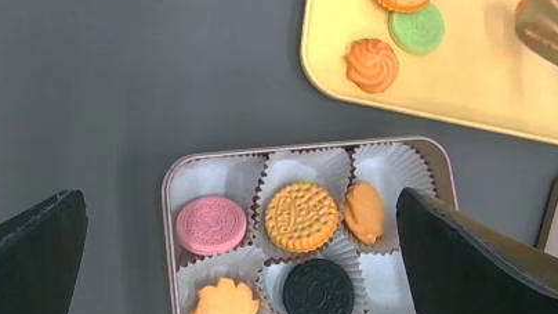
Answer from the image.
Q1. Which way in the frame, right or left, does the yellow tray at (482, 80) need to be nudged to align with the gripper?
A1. left

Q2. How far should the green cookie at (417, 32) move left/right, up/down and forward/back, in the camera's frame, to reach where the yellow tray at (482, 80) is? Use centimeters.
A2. right: 5.6, down: 3.6, forward: 1.2

